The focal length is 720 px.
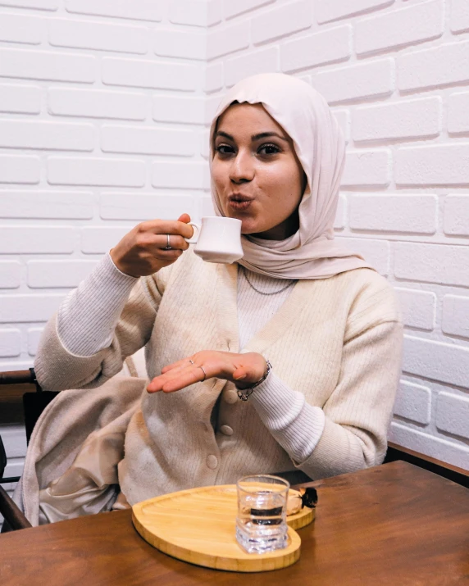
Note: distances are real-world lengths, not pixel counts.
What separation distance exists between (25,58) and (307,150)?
3.43ft

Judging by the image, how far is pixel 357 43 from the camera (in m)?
1.78

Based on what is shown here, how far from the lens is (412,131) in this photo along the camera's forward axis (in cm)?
164

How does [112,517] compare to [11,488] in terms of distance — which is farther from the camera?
[11,488]

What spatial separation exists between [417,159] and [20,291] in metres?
1.19

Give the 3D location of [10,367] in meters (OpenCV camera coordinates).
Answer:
(-0.66, 0.22, 2.13)

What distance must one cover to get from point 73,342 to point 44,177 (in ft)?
3.09

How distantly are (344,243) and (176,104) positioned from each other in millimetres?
797

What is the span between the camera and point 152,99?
2.25 meters

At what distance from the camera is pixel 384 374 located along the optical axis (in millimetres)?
1405

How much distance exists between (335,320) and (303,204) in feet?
0.83

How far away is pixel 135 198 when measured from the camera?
2.25m

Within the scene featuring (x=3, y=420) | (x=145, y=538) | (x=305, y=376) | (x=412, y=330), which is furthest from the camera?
(x=3, y=420)

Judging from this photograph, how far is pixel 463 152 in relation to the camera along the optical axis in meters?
1.53

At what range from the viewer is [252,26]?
2.13 meters

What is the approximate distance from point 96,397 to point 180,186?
2.94ft

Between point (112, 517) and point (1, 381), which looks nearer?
point (112, 517)

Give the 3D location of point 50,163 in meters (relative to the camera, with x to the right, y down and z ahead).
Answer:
(-0.55, -0.38, 2.14)

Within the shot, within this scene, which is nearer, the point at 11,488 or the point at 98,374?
the point at 98,374

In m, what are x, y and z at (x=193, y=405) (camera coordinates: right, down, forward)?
(-0.08, 0.22, 1.41)

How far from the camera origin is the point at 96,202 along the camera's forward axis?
220 centimetres

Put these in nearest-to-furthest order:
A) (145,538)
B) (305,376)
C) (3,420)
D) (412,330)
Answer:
(145,538) < (305,376) < (412,330) < (3,420)

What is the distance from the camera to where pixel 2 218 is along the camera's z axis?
2.11 meters
